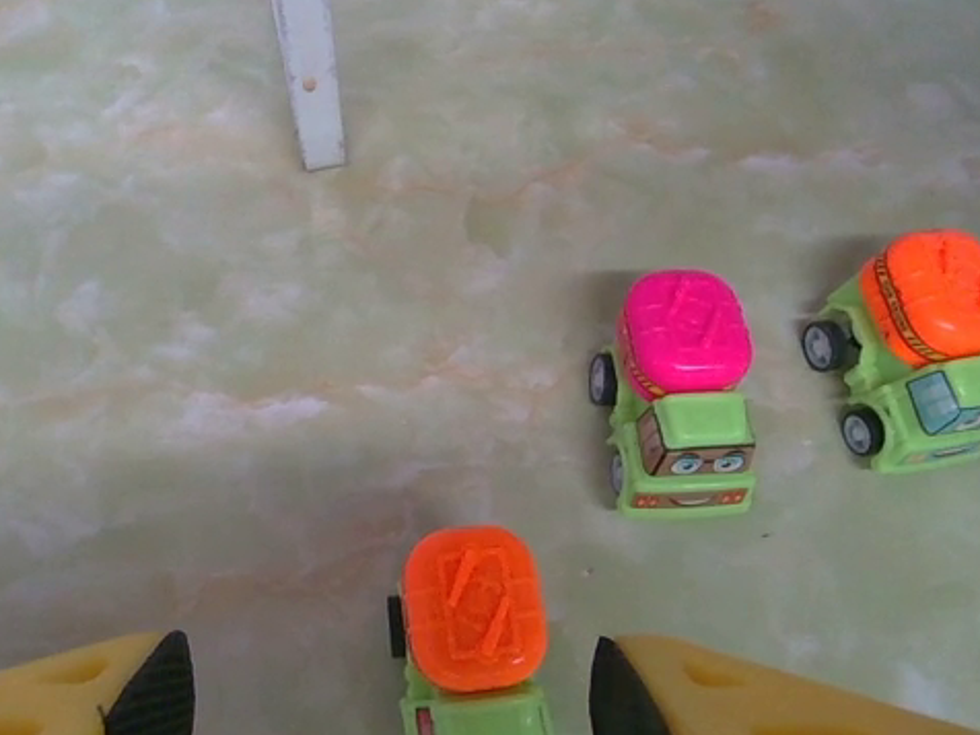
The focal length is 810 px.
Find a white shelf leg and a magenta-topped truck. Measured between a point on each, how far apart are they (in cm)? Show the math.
White shelf leg: at (297, 23), depth ≈ 18.0 cm
Magenta-topped truck: at (684, 383), depth ≈ 16.9 cm
Offset across the image ≈ 11.5 cm
Depth offset = 18.0 - 16.9 = 1.1 cm
Distance = sqrt(offset across the image^2 + depth offset^2) = sqrt(11.5^2 + 1.1^2) = 11.6 cm
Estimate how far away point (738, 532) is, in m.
0.19
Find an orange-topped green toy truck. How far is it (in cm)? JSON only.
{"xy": [472, 661], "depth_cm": 14.3}
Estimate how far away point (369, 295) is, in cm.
21.3
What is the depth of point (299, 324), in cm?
20.9
